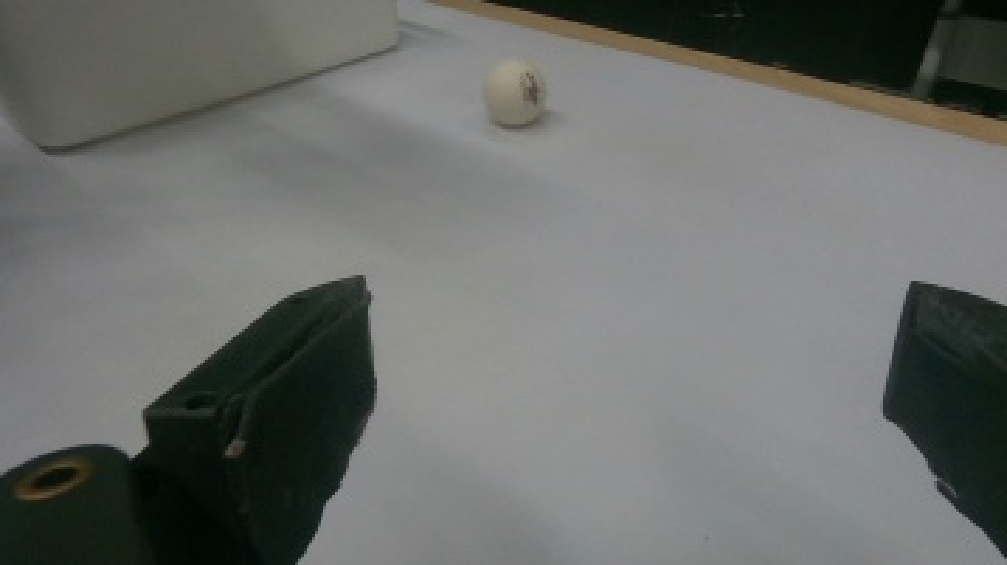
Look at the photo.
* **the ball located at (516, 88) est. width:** 4 centimeters.
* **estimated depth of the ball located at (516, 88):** 37 centimeters.
